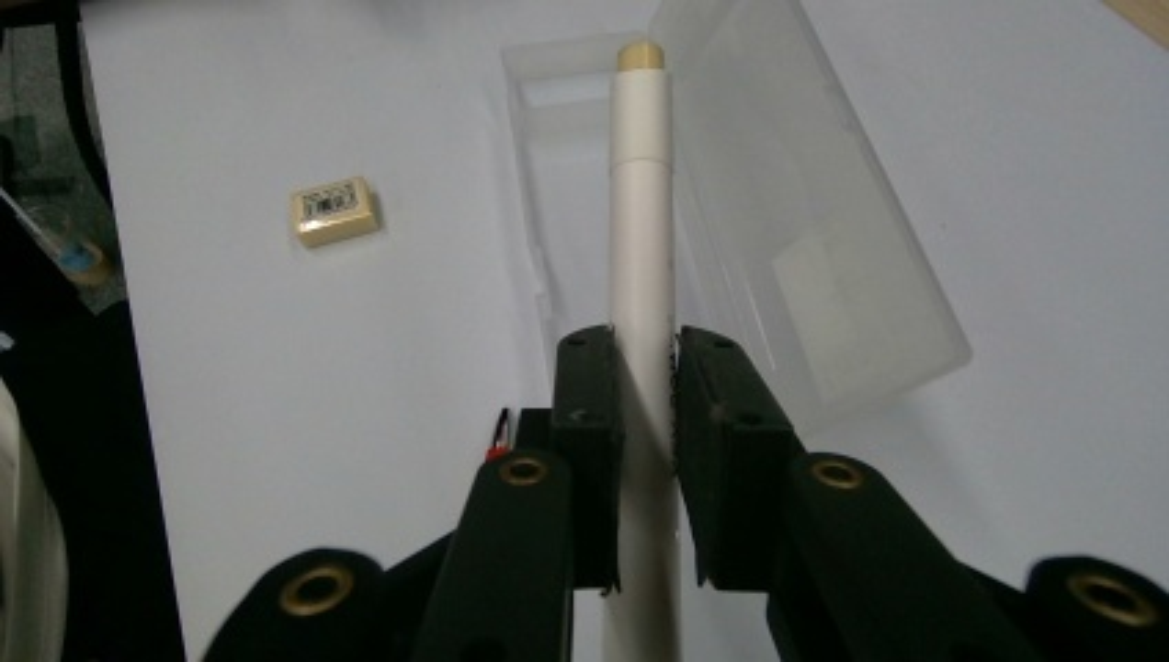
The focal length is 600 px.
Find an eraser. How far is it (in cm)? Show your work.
Location: (329, 211)
Endpoints: (294, 221), (371, 202)
Apparent size = √((371 - 294)² + (221 - 202)²) = 79 px
Physical size ≈ 3.3 cm
Depth = focal length × physical size / apparent size = 600 × 3.3 / 79 = 25.1 cm
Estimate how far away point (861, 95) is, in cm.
29.6
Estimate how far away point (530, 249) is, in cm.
25.7
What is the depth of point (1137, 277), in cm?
24.9
